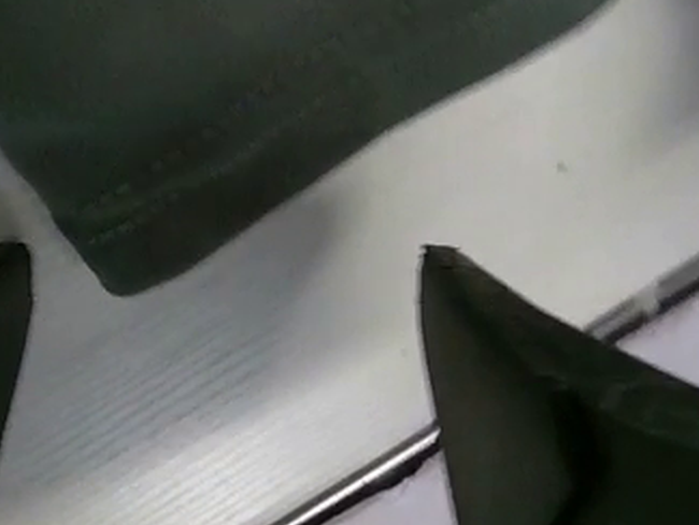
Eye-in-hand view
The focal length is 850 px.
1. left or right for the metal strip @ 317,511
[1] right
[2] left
1
